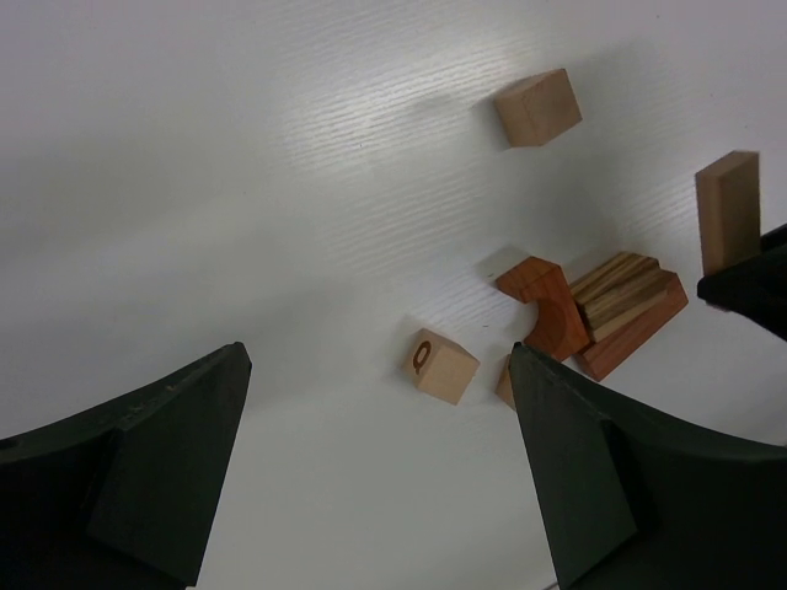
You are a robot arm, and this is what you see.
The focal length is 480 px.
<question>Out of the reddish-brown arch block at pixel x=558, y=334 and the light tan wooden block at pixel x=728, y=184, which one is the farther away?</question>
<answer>reddish-brown arch block</answer>
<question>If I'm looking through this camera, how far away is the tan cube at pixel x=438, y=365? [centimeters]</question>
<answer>27.2</answer>
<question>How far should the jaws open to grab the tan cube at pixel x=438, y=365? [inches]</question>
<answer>1.6</answer>
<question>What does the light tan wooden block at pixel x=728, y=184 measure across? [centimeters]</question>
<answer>3.4</answer>
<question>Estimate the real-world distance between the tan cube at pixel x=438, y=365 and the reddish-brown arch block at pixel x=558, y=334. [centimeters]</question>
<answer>8.3</answer>
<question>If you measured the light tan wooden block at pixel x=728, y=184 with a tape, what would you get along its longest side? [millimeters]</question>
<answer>61</answer>
